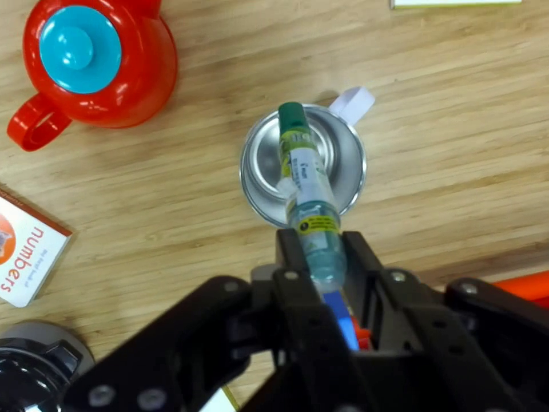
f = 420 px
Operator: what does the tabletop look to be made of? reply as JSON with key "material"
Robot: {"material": "wood"}
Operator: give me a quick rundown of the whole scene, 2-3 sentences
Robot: A black gripper is reaching in from the bottom, with a green-capped pen or marker between its fingers and over a shiny silver cup. A red pot with a blue lid is at the upper left, and a small white box reading "numbers" is at the left edge. Part of a black, glossy object shows at the lower left, and something orange-red is at the right edge.
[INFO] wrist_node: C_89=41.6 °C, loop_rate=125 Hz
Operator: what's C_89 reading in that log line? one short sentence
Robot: C_89 is reading 41.6 °C.
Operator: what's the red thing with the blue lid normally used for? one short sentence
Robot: It looks like a teapot, normally used for brewing and pouring tea, though this one may be a toy.
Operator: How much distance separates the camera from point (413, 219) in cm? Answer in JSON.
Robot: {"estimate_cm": 40.0}
